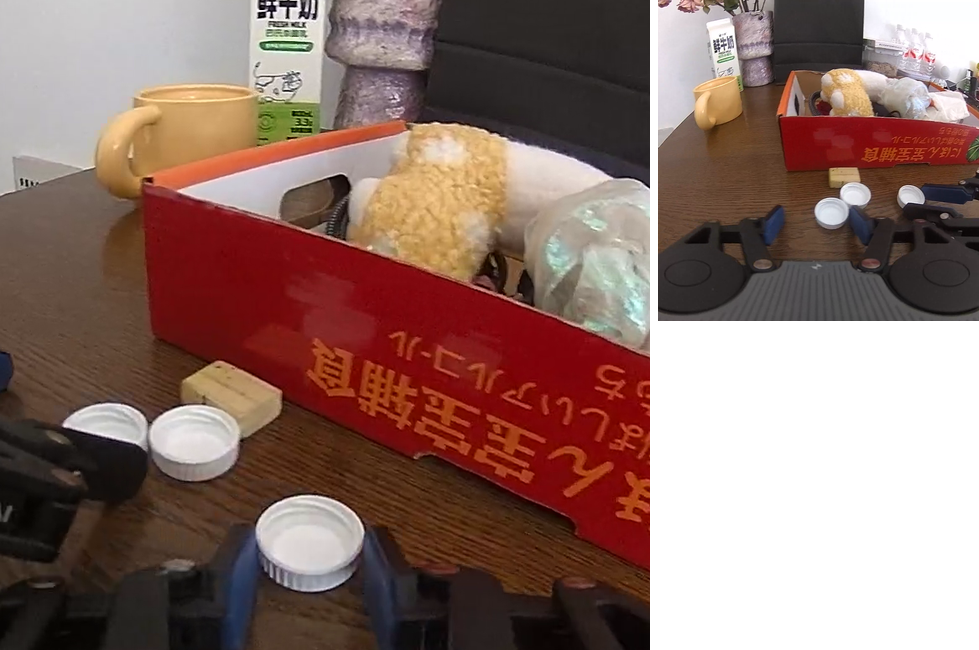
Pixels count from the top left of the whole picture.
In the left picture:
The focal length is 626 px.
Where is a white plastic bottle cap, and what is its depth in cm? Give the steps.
Position in the image: (311, 538)
Edges: (297, 591), (316, 495)
Apparent size = sqrt((316 - 297)**2 + (591 - 495)**2) = 98 px
True size ~ 2.6 cm
Depth = focal length * true size / apparent size = 626 * 2.6 / 98 = 16.6 cm
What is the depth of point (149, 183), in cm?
23.0
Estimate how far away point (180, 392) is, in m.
0.238
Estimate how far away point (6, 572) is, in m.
0.159
